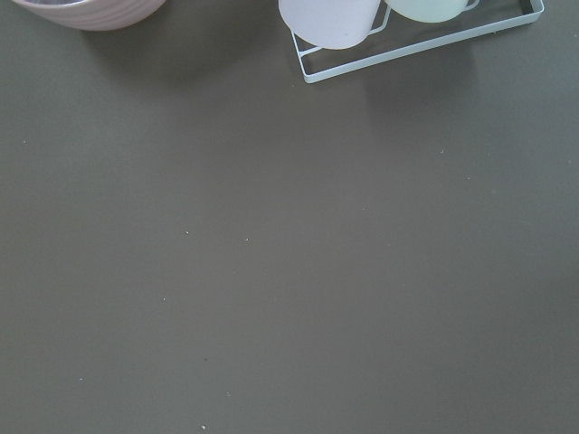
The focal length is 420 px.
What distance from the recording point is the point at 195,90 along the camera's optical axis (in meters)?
0.424

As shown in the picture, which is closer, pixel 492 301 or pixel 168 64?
pixel 492 301

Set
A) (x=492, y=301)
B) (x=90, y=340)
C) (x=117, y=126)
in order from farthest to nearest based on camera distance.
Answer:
(x=117, y=126)
(x=90, y=340)
(x=492, y=301)

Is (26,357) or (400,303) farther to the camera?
(26,357)

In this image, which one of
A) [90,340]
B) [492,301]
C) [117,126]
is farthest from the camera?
[117,126]

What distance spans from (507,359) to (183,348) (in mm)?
284

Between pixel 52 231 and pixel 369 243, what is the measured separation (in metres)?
0.312

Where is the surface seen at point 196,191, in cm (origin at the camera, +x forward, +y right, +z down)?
(40.8, -9.0, -2.7)

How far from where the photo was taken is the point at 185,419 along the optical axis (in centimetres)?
37.8

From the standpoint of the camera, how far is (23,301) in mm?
412

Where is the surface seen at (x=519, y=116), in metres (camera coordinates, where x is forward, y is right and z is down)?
(0.384, 0.210, -0.095)

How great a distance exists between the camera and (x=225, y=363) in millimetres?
381

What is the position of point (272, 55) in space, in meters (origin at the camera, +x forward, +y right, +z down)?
(0.420, -0.017, -0.164)

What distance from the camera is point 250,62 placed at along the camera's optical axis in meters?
0.422

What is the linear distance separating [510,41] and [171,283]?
0.393 meters

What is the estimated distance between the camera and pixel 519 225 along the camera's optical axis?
0.370 m

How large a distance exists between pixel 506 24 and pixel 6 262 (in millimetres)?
537

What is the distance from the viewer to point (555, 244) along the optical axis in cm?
36.4

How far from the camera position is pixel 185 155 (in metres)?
0.415

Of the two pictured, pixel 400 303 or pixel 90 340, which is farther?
pixel 90 340

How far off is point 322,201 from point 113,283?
215 mm

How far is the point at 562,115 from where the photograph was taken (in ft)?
1.246

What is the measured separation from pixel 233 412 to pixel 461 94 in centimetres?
35.8
